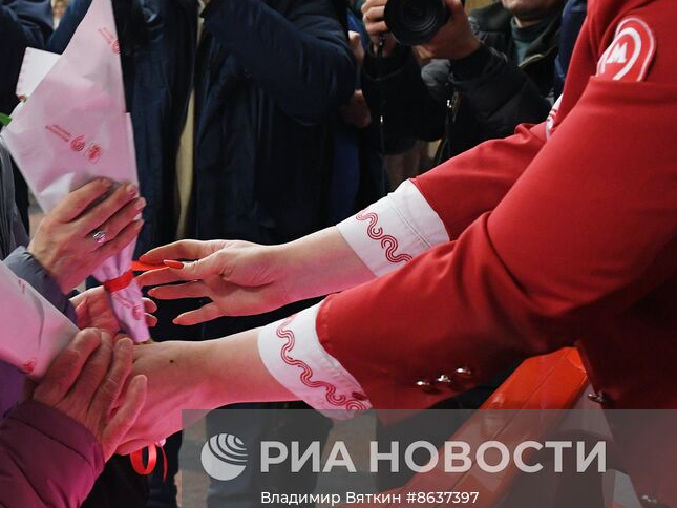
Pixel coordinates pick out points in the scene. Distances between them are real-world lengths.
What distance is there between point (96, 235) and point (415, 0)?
4.93 feet

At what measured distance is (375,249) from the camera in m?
1.71

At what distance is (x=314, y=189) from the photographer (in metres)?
2.92

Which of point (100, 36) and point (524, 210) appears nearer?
point (524, 210)

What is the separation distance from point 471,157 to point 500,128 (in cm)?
115

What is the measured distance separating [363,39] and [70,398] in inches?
84.2

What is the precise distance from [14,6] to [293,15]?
72cm

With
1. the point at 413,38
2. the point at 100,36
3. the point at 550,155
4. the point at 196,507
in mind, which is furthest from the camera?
the point at 196,507

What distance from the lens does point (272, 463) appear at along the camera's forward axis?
2939 mm

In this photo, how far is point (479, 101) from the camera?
111 inches

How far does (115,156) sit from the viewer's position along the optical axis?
1440 mm

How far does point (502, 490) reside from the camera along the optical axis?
1392 mm

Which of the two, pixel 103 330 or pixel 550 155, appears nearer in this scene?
pixel 550 155

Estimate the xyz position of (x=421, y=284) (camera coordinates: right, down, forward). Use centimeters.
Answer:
(8, 3, 122)

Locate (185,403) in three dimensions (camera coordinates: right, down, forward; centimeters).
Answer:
(-18, 18, 140)

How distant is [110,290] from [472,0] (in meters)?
5.35

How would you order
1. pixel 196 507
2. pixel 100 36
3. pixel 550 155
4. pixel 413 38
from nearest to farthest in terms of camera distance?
pixel 550 155
pixel 100 36
pixel 413 38
pixel 196 507

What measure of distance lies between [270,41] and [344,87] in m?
0.24

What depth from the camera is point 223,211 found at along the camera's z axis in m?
2.82

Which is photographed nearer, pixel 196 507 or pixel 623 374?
pixel 623 374

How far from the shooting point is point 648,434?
3.95ft

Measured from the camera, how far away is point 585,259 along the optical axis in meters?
1.10

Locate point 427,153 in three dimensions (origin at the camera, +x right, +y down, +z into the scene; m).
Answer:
(0.36, -0.41, 4.82)
